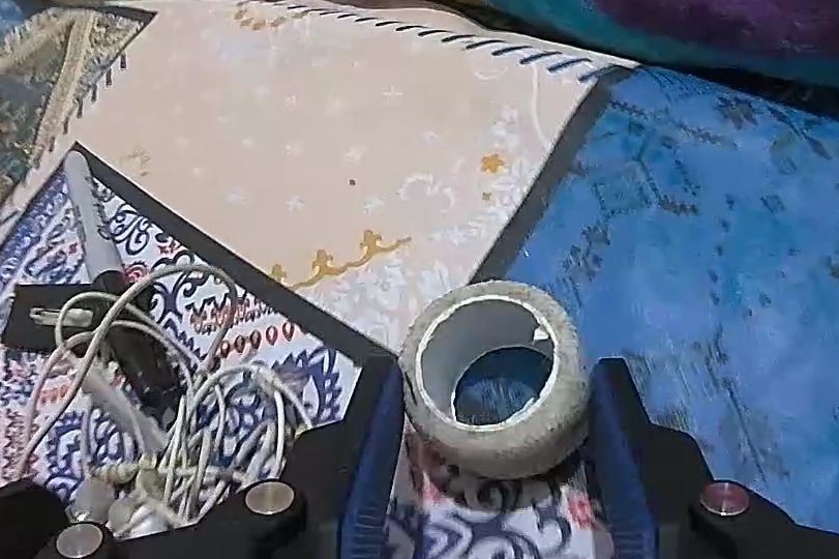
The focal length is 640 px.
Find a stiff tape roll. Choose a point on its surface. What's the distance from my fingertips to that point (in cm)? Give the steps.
Where the fingertips would meet: at (491, 398), depth ~ 12.9 cm
Stiff tape roll: at (480, 320), depth ~ 13.0 cm
Ahead = object depth - fingertip depth = 13.0 - 12.9 = 0.1 cm
Right of the fingertips ~ -0.2 cm
Down from the fingertips ~ -1.7 cm
Total distance = sqrt(ahead**2 + right**2 + down**2) = sqrt(0.1**2 + (-0.2)**2 + (-1.7)**2) = 1.7 cm
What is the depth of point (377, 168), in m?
0.187
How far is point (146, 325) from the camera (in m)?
0.169
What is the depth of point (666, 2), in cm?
21.0
